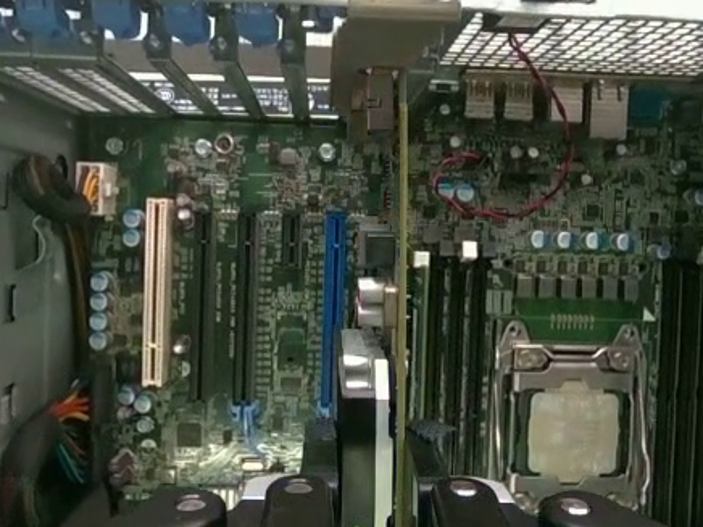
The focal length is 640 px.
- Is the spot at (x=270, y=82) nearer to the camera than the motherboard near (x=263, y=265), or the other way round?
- The spot at (x=270, y=82) is nearer.
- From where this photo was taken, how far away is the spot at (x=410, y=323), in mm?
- 303 mm.
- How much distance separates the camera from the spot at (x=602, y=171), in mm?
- About 306 mm from the camera.
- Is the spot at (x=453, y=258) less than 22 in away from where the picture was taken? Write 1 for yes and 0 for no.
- 1
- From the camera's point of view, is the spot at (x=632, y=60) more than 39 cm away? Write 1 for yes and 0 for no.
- 0
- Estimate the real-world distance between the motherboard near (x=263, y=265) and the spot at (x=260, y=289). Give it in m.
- My estimate is 0.012 m.
